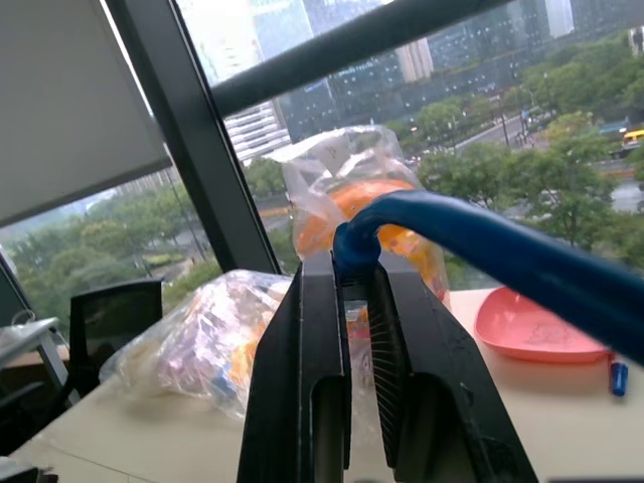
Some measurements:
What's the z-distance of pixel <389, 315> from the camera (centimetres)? In this image, the depth of pixel <389, 315> is roughly 7.2cm.
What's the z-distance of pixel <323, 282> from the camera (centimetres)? In this image, the depth of pixel <323, 282> is roughly 8.1cm.
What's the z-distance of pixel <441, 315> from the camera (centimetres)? In this image, the depth of pixel <441, 315> is roughly 7.2cm.
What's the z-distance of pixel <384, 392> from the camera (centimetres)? In this image, the depth of pixel <384, 392> is roughly 7.2cm.
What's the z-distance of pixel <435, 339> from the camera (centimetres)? In this image, the depth of pixel <435, 339> is roughly 6.6cm.
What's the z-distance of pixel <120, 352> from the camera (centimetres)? In this image, the depth of pixel <120, 352> is roughly 65.9cm.
